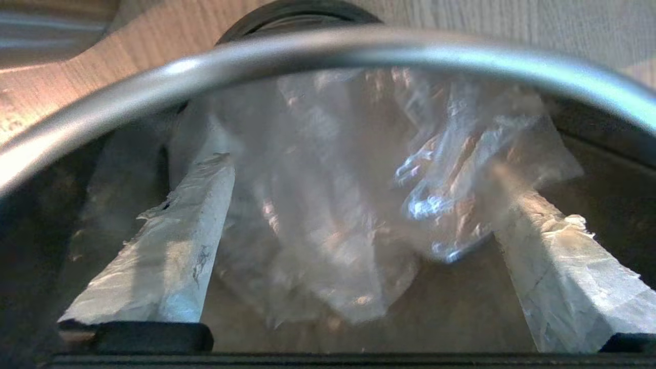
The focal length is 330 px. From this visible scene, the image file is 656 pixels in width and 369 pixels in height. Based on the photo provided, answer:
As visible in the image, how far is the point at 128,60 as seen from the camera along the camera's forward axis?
0.324 meters

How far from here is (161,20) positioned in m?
0.312

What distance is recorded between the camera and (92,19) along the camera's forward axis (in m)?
0.305

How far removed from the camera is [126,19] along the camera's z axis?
30.8 centimetres

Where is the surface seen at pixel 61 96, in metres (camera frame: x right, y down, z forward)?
(-0.272, -0.092, 0.332)

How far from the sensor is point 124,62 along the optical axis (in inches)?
12.76

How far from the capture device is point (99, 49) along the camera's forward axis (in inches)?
12.49

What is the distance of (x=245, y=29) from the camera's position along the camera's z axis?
304 mm

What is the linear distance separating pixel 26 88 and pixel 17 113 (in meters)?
0.031

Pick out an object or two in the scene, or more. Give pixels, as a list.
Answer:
- crumpled trash bag (348, 205)

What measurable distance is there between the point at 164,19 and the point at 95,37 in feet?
0.223

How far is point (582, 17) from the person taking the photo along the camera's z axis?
34.8 centimetres

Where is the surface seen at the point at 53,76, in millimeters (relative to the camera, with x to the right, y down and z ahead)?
(-272, -109, 323)

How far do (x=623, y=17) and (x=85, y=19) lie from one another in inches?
21.55
